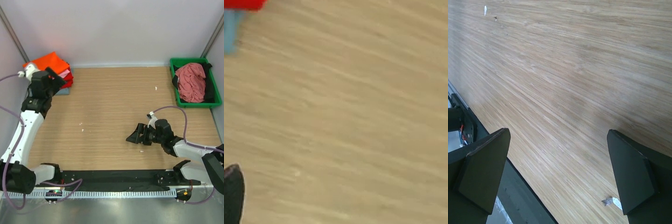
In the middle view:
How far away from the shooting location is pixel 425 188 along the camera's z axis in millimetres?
471

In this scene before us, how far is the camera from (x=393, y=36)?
0.506 m

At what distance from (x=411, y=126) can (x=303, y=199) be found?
13.8cm

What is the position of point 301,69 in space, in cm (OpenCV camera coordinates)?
(-3.4, -4.3, 46.7)

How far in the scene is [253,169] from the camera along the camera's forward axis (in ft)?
1.412

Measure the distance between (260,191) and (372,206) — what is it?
110 millimetres

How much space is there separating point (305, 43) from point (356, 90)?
0.071 m

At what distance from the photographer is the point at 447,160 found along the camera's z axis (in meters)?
0.486

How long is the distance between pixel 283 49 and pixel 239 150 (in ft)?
0.367

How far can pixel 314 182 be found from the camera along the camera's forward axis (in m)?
0.442

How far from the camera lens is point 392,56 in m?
0.499

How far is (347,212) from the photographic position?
1.453ft

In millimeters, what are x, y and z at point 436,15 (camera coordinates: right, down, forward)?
(118, -112, 528)

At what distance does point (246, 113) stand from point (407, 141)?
16.6 cm

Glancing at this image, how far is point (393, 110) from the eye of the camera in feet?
1.586

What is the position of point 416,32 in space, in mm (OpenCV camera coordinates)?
(92, -90, 516)

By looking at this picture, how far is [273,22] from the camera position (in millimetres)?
472
